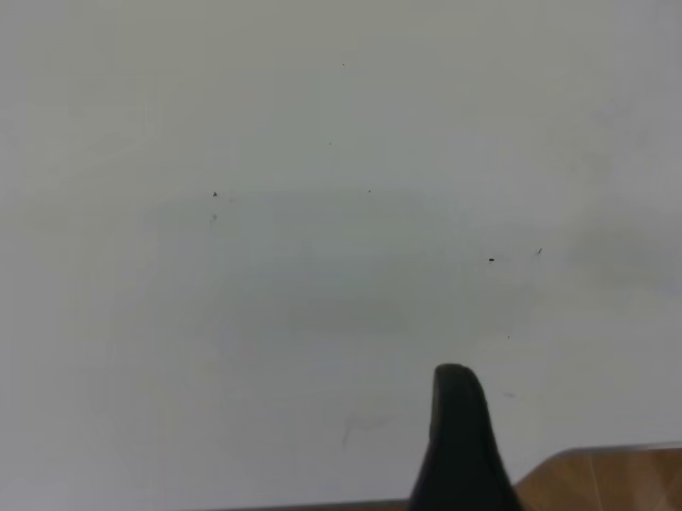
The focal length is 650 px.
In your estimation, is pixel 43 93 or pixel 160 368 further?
pixel 43 93

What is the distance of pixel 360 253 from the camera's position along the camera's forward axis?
1.563 feet

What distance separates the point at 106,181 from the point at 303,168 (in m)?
0.153

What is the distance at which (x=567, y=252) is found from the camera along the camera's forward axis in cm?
47.2

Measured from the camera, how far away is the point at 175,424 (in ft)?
1.400

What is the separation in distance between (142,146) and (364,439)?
0.289 m

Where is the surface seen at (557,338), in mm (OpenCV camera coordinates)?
(142, 51, 445)

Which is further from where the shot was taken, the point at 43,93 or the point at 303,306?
the point at 43,93

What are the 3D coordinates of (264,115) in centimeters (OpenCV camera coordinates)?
(-6.8, -12.1, 53.3)

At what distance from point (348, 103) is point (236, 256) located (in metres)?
0.161

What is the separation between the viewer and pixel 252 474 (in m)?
0.412

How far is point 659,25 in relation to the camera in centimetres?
56.2

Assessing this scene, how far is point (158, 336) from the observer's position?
453 mm

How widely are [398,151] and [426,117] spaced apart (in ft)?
0.132

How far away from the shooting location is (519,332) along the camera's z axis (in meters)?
0.448

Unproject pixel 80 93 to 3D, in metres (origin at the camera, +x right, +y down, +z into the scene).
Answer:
(-0.222, -0.142, 0.548)

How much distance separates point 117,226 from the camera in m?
0.492

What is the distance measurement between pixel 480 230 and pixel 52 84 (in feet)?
1.227

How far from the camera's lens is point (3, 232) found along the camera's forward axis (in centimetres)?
49.2

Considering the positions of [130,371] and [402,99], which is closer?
[130,371]

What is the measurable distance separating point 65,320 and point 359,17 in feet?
1.146
